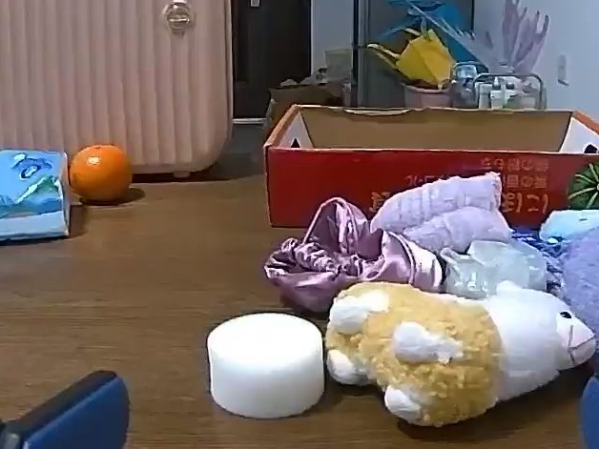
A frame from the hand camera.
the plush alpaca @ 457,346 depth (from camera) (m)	0.317
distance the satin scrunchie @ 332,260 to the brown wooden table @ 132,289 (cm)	15.5
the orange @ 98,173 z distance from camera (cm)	67.5
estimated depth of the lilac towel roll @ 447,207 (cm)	45.4
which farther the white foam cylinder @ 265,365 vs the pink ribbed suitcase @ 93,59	pink ribbed suitcase
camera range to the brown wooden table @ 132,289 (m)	0.494
